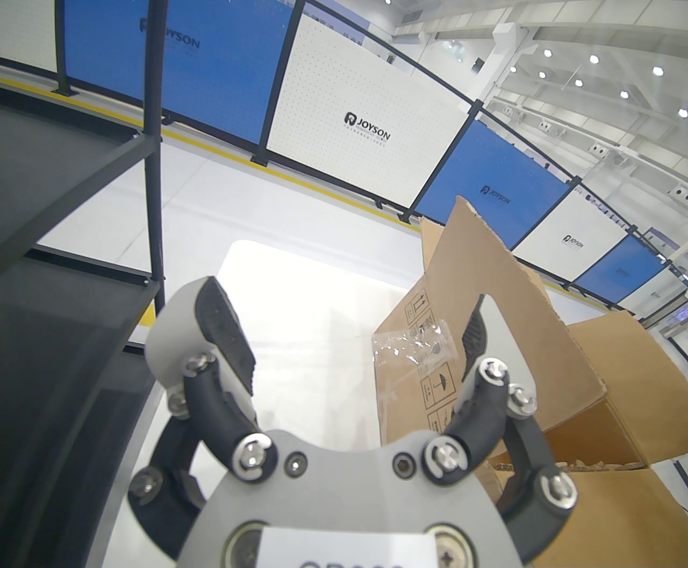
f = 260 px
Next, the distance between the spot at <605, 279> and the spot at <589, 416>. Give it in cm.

Roughly 477.2 centimetres in a straight line.

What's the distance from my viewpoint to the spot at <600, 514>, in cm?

Close to 18.5 centimetres.

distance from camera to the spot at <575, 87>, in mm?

About 4147 millimetres.

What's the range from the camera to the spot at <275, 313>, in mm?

About 403 millimetres from the camera.

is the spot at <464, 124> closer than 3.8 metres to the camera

Yep

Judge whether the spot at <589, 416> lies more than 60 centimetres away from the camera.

Nope

